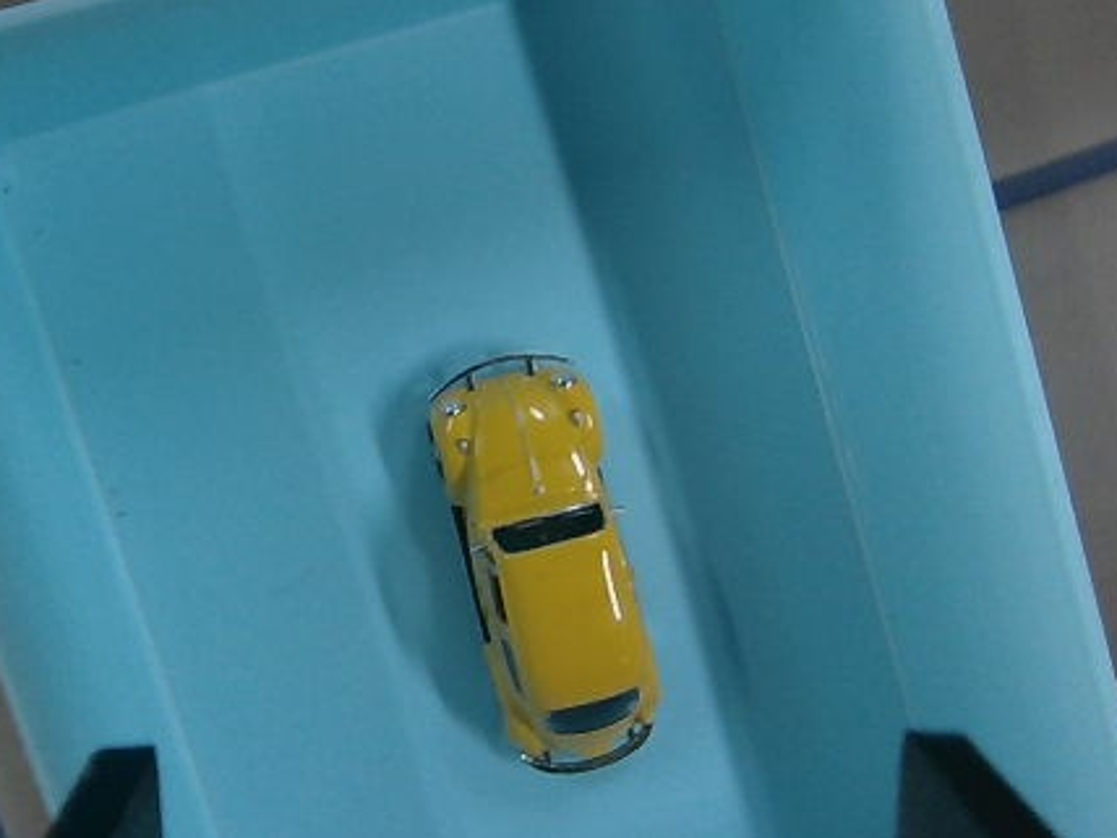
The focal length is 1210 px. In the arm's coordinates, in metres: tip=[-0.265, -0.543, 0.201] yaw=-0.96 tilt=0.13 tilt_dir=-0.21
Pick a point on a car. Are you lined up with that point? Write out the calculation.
Car: pixel (515, 421)
Going straight down, the gripper lands at: (408, 525)
Gap right in the picture ≈ 0.027 m
Gap up in the picture ≈ 0.034 m
Picture right, in the arm's axes = (cos(yaw), sin(yaw)) = (cos(-0.96), sin(-0.96)) = (0.574, -0.819)
Picture up, in the arm's axes = (-sin(yaw), cos(yaw)) = (0.819, 0.574)
Move = gap right · picture right + gap up · picture up = 0.027 · (0.574, -0.819) + 0.034 · (0.819, 0.574) = (0.043, -0.003) m
Goal = tip + move = (-0.265, -0.543) + (0.043, -0.003) = (-0.222, -0.546) m
Distance to move = √(0.043² + (-0.003)²) = 0.043 m
Lined up (within 0.02 m)? 0.043 ≥ 0.02, so no
